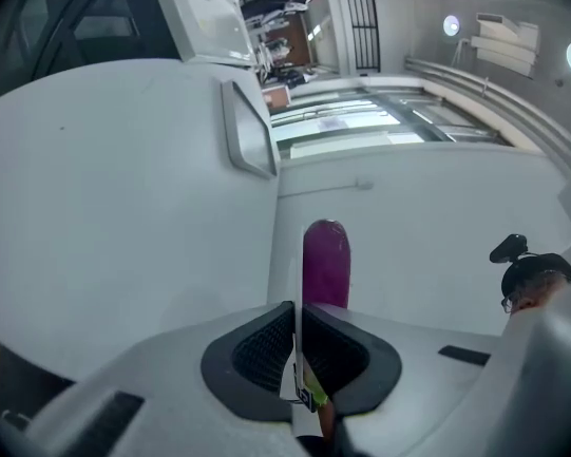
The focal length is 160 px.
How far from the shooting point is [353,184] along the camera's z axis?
0.865m

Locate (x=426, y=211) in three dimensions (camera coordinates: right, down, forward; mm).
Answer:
(741, -83, 668)

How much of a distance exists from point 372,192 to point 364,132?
4.569 ft

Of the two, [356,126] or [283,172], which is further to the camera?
[356,126]

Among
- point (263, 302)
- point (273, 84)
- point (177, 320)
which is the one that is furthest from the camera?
point (273, 84)

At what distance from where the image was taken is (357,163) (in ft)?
3.092

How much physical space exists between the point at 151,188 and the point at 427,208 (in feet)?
3.487

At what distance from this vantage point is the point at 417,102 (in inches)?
83.79

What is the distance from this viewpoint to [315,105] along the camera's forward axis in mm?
2524

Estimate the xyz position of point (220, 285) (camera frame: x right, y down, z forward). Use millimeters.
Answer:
(-127, 112, 291)

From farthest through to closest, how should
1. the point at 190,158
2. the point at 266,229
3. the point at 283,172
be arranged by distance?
1. the point at 283,172
2. the point at 266,229
3. the point at 190,158

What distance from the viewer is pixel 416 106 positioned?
217.0cm

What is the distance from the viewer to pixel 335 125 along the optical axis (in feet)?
6.163

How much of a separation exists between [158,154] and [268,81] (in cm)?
394.4

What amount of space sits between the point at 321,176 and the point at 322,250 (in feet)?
3.019

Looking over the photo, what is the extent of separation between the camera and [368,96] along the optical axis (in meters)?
2.301

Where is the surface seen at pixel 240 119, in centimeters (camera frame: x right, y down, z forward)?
(-14.0, -33.0, 41.7)

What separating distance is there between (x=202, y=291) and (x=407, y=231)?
2.748ft

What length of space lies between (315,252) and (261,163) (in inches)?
21.06

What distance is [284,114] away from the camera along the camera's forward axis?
2524 millimetres

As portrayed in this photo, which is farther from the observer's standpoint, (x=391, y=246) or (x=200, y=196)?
(x=391, y=246)

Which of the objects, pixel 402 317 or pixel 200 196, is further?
pixel 402 317

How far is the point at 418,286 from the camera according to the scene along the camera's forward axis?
1.725 feet
